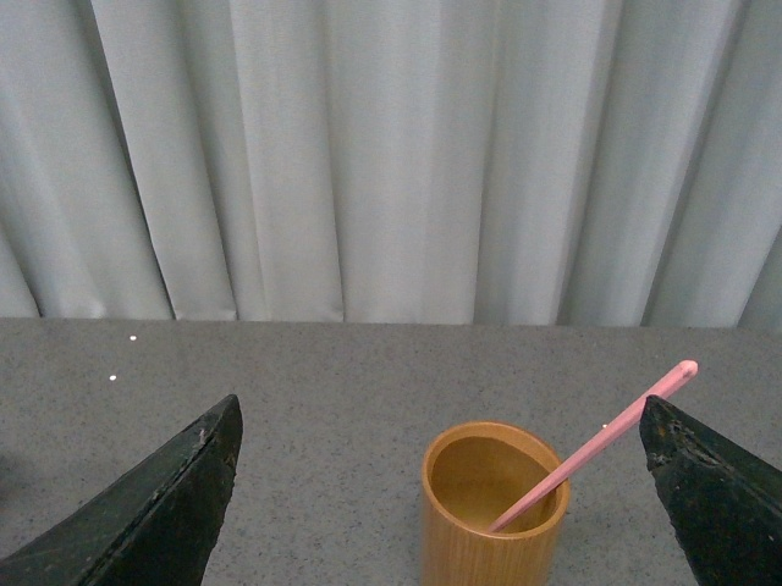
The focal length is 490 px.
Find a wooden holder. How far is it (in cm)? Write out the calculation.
Position in the image: (488, 538)
Endpoints: (422, 503), (567, 504)
Apparent span = √((567 - 422)² + (504 - 503)²) = 145 px
Real span ≈ 7.7 cm
Depth = focal length · real span / apparent span = 490 · 7.7 / 145 = 26.0 cm
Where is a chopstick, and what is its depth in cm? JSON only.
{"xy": [598, 446], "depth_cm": 24.9}
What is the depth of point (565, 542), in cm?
37.2
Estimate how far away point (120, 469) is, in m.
0.431
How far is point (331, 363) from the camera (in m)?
0.560
